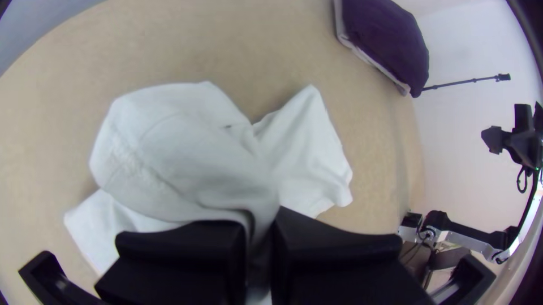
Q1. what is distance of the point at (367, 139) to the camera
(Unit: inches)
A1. 13.0 inches

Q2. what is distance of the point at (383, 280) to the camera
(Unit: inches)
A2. 1.3 inches

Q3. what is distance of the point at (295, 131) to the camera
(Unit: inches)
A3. 7.8 inches

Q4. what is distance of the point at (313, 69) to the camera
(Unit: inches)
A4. 10.8 inches

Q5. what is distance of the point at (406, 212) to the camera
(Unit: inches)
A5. 17.4 inches

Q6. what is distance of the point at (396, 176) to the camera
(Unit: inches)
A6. 15.6 inches

